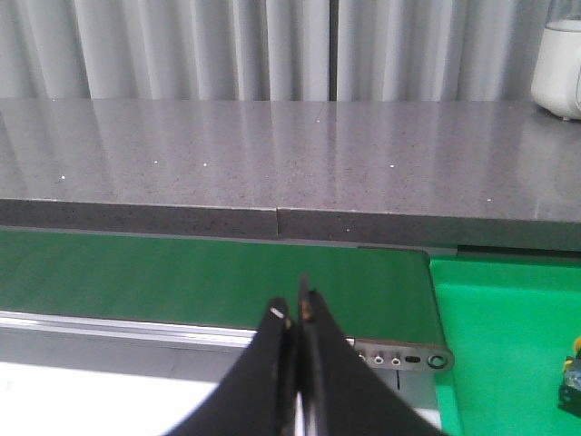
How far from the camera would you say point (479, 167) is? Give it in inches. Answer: 26.8 inches
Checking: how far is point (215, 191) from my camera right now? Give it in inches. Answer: 24.8 inches
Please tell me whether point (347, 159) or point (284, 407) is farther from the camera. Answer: point (347, 159)
